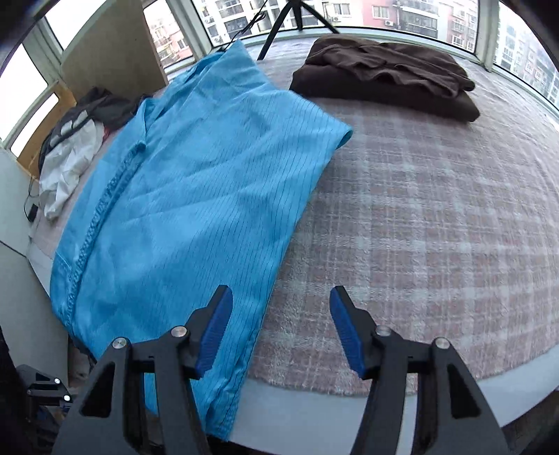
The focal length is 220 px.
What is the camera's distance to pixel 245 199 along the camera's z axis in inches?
7.05

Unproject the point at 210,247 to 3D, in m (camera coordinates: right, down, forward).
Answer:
(-0.059, 0.014, 0.176)

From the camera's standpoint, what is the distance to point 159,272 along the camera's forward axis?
179mm

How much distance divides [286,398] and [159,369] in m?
0.11

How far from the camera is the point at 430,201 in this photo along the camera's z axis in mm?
153

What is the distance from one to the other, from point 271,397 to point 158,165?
292 millimetres

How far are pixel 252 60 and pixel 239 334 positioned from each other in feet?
1.32

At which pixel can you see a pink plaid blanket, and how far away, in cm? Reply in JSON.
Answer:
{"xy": [437, 228], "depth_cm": 14.3}

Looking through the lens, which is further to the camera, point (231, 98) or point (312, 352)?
point (231, 98)

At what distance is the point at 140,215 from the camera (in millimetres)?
220

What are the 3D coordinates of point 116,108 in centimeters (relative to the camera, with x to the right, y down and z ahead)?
(-47.5, -35.7, 40.5)

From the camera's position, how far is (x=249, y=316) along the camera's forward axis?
0.463 feet

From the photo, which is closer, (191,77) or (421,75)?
(421,75)

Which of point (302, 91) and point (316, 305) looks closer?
point (316, 305)

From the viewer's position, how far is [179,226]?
0.20 meters

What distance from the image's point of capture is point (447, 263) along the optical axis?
0.426 ft

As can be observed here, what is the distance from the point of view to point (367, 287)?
139mm

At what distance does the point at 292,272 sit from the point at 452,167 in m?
0.20

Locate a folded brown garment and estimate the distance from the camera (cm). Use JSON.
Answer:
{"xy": [384, 77], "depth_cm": 18.5}
